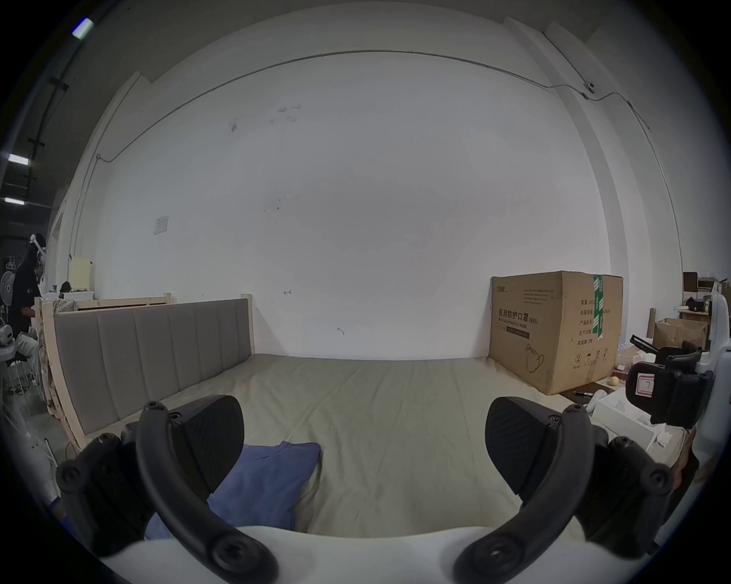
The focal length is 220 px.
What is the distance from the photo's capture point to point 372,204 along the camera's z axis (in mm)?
1242

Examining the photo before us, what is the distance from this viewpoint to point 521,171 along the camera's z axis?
3.773ft

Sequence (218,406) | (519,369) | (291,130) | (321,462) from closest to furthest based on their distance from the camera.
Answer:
1. (218,406)
2. (321,462)
3. (519,369)
4. (291,130)

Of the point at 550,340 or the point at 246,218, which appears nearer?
the point at 550,340

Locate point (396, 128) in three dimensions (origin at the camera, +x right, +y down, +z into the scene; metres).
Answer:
(0.210, -1.130, 1.218)

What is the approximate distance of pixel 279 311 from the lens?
1.29m

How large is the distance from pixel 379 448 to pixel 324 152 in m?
1.58

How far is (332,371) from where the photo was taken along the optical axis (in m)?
1.02

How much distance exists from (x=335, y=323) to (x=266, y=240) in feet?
2.30

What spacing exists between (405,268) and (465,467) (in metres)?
1.03

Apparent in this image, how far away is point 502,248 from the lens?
118.8cm

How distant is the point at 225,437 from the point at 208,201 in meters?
1.87

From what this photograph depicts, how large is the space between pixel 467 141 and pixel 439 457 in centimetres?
173.5

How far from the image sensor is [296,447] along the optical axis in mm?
447

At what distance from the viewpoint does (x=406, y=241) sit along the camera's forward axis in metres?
1.23

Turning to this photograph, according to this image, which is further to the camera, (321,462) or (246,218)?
(246,218)

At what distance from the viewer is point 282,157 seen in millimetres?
1272

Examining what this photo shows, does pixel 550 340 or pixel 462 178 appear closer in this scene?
pixel 550 340

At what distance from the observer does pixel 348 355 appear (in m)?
1.26

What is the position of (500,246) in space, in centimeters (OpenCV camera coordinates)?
(84.8, -28.8, 119.0)

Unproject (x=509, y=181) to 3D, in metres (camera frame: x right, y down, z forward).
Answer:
(0.985, -0.761, 1.165)

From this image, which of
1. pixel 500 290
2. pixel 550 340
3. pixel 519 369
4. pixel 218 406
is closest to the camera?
pixel 218 406

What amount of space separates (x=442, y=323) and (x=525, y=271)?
67.3 centimetres
